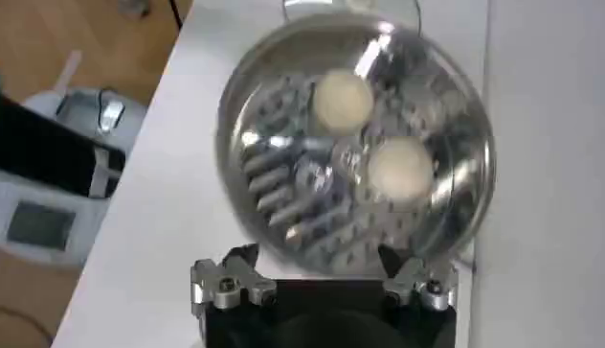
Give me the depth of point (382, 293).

Approx. 13.4cm.

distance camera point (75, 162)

Approx. 90.5cm.

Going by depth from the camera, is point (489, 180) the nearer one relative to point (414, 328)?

No.

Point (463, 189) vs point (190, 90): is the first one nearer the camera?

Yes.

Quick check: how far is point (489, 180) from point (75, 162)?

Approx. 102.5cm.

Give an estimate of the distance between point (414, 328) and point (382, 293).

Approx. 1.9cm.

